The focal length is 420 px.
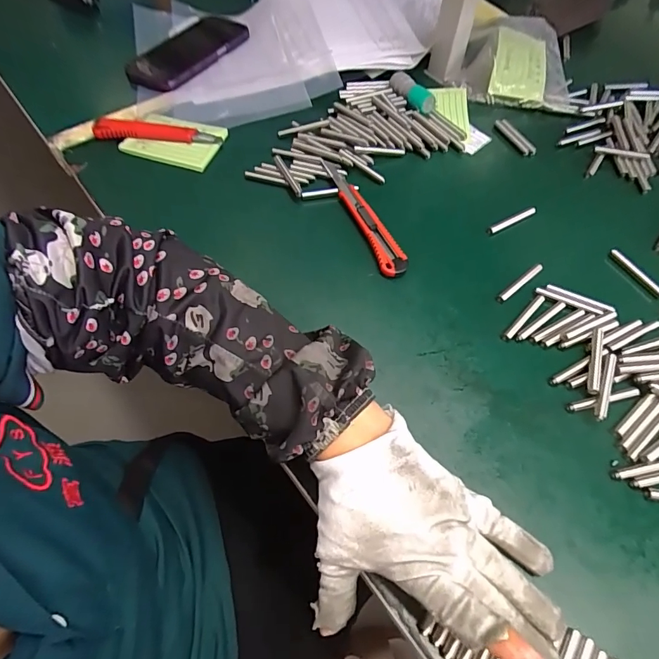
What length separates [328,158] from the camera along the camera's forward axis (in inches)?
17.75

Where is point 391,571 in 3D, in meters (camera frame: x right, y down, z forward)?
(0.035, 0.136, 0.239)

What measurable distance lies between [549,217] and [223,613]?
496mm

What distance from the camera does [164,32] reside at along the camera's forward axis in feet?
1.954

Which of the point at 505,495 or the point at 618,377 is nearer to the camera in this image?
the point at 505,495

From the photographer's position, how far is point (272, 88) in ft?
1.664

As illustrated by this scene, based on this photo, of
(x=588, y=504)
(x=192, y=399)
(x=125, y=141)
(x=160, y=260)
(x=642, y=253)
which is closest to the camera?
(x=160, y=260)

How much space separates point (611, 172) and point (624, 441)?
0.325 m

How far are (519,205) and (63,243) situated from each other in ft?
1.307

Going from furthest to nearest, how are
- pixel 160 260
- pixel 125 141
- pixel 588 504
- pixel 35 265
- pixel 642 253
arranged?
pixel 125 141 → pixel 642 253 → pixel 588 504 → pixel 160 260 → pixel 35 265

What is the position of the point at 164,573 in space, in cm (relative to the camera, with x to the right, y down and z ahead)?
(-14.0, 20.7, 36.0)

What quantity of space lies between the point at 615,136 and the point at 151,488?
2.098 ft

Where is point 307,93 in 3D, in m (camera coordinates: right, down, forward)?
(-0.025, -0.273, 0.492)

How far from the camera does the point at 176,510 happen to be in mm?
423

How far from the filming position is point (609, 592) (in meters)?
0.267

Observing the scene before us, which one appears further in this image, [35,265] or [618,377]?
[618,377]

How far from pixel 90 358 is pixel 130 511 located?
0.170 m

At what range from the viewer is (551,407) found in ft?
1.068

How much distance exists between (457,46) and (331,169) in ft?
0.830

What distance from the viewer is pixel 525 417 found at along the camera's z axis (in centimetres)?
32.1

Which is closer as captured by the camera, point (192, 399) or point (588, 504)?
point (588, 504)

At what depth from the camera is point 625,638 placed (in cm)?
25.4

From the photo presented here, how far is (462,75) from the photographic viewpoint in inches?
21.42
